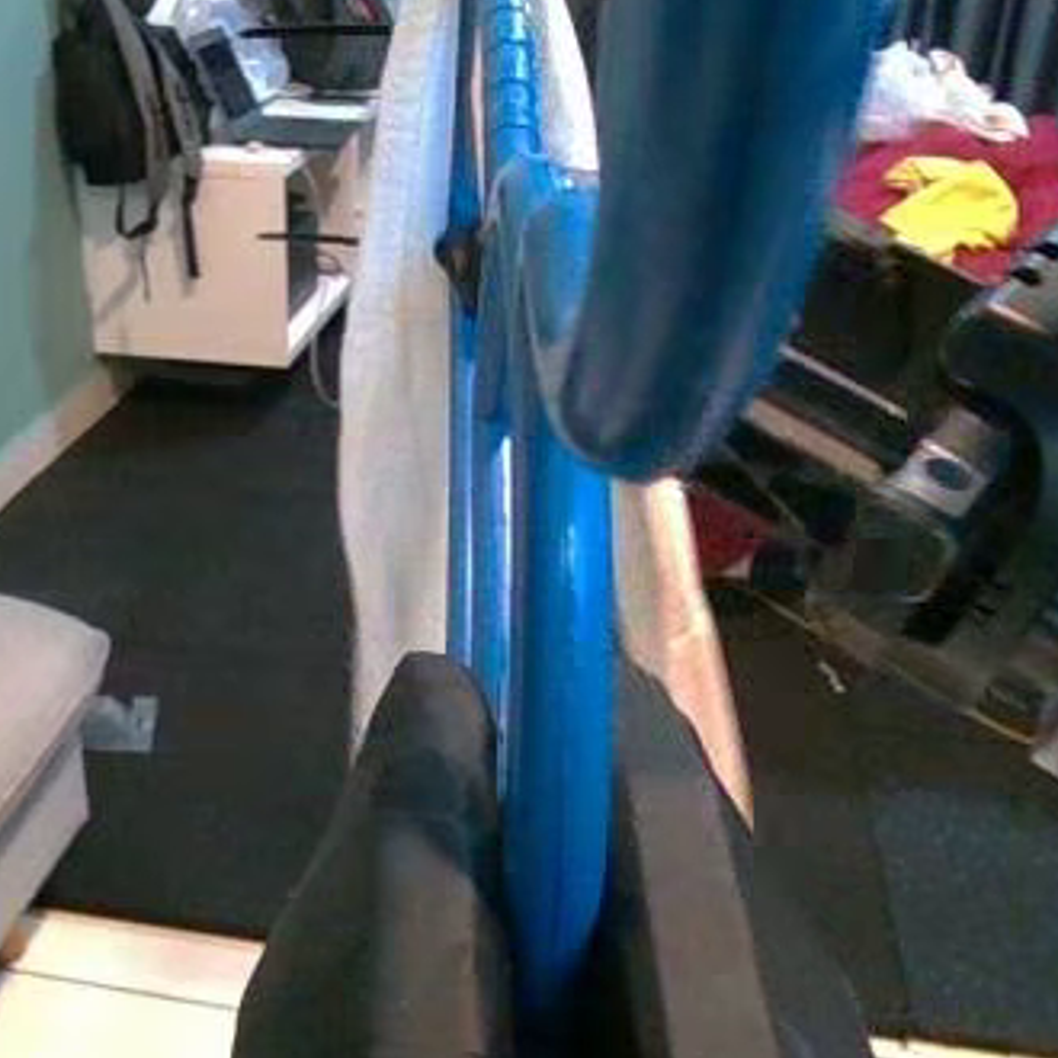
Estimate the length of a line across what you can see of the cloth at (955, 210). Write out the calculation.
Physical size ≈ 15.4 cm
Edges: (893, 205), (1018, 215)
Size in pixels = √((1018 − 893)² + (215 − 205)²) = 125 px
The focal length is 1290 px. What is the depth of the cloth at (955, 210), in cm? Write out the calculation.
Depth = focal length × physical size ÷ size in pixels = 1290 × 15.4 ÷ 125 = 158.9 cm
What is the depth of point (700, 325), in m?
0.082
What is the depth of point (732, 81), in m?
0.082
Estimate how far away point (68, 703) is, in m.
1.017
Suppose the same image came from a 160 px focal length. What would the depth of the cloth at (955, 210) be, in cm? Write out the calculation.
Depth = focal length × physical size ÷ size in pixels = 160 × 15.4 ÷ 125 = 19.7 cm
